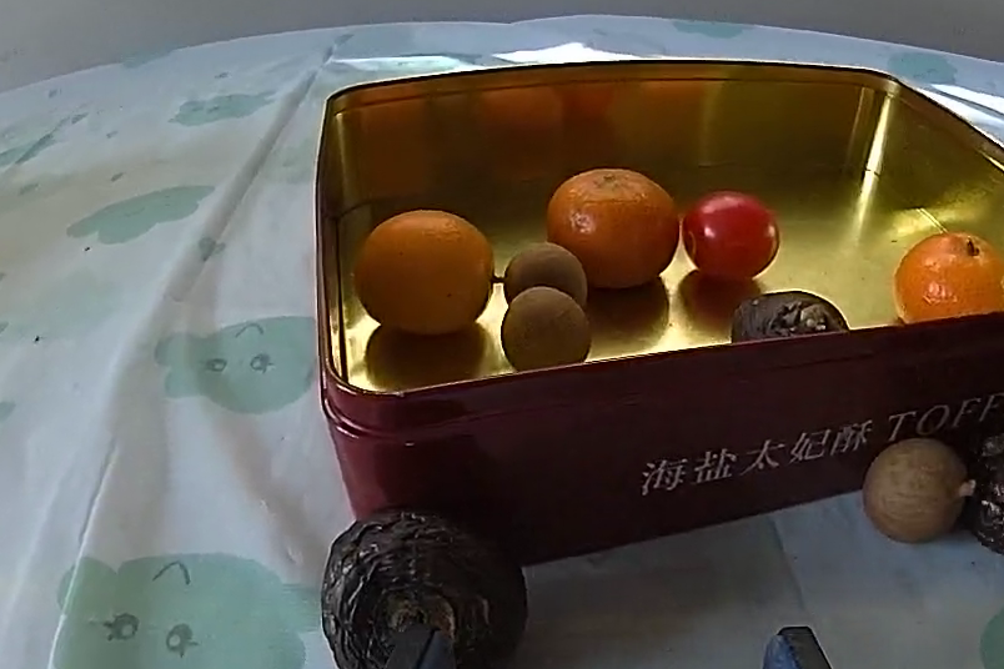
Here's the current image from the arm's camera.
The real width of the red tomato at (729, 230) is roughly 3 cm.
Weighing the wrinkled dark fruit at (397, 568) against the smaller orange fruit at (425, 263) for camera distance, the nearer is the wrinkled dark fruit.
